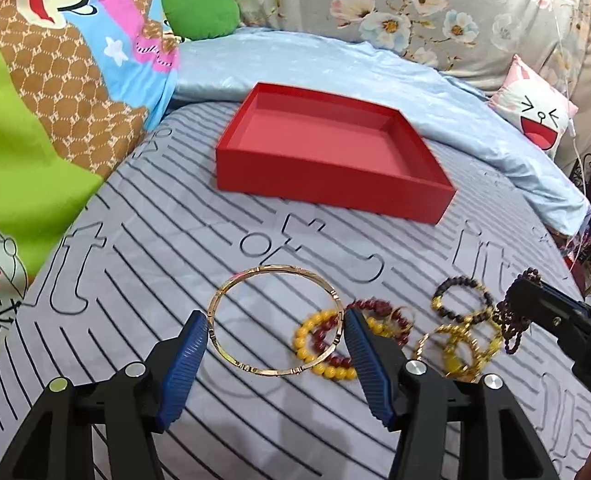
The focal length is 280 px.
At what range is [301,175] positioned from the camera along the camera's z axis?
25.3 centimetres

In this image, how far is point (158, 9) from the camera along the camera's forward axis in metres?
0.501

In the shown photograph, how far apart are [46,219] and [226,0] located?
106.0cm

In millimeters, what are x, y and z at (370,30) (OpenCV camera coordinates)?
(332, -870, 913)

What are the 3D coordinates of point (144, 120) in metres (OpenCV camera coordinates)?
(-0.219, -0.177, 0.345)

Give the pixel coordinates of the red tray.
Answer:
(332, 157)

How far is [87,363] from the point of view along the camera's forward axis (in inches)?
5.26

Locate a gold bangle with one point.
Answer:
(273, 318)

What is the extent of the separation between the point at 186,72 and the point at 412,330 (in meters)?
0.540

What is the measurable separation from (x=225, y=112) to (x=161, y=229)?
269 millimetres

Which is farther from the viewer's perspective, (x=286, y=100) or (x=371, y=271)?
(x=286, y=100)

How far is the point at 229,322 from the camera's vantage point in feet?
0.589

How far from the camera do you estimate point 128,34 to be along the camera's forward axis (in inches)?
13.80

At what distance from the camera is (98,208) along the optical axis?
0.223 m

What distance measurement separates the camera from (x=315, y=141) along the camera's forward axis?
1.221ft

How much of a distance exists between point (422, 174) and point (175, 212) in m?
0.288

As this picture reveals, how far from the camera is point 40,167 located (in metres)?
0.209

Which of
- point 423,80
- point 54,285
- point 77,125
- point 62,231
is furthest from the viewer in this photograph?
point 423,80

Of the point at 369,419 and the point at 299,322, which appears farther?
the point at 299,322
